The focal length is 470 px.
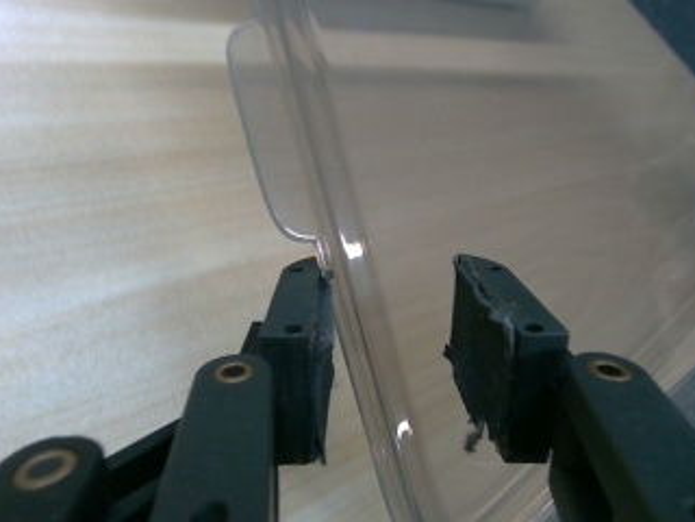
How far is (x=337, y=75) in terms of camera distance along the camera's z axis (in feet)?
0.66

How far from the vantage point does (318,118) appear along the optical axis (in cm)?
18.8

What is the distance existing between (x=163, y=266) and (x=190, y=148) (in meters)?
0.04

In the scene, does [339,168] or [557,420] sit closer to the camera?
[557,420]

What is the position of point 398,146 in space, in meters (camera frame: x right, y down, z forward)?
(0.022, -0.050, 0.204)

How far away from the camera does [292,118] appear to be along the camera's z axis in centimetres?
18.1

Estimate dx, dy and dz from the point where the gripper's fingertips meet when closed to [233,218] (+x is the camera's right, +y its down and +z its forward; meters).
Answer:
(-0.047, -0.020, 0.035)

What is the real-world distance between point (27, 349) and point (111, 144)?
65 millimetres

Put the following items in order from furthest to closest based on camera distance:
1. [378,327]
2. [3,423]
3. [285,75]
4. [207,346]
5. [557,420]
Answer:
[285,75] > [378,327] > [207,346] > [3,423] > [557,420]

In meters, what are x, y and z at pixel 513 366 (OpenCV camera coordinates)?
(0.026, 0.016, 0.072)

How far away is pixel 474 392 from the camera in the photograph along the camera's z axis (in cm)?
8.9

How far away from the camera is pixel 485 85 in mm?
254

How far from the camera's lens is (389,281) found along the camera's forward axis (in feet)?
0.56

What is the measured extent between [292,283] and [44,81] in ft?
0.36

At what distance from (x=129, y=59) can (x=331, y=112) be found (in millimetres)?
76

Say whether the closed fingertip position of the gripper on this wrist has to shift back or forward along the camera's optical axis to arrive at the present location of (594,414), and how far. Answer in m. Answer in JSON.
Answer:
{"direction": "back", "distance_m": 0.053}

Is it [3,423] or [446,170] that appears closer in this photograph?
[3,423]

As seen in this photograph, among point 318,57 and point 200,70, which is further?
point 318,57

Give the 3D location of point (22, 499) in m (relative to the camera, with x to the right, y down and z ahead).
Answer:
(-0.033, 0.024, 0.048)

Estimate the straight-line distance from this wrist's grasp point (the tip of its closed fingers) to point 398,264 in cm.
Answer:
6.5

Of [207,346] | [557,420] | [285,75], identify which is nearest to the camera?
[557,420]

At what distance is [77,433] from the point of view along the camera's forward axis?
0.330ft

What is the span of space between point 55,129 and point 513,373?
0.448 ft

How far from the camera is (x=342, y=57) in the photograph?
0.679ft

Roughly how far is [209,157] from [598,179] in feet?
0.74

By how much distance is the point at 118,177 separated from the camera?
13.6 cm

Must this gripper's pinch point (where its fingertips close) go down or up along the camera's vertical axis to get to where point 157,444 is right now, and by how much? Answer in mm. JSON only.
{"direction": "down", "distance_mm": 19}
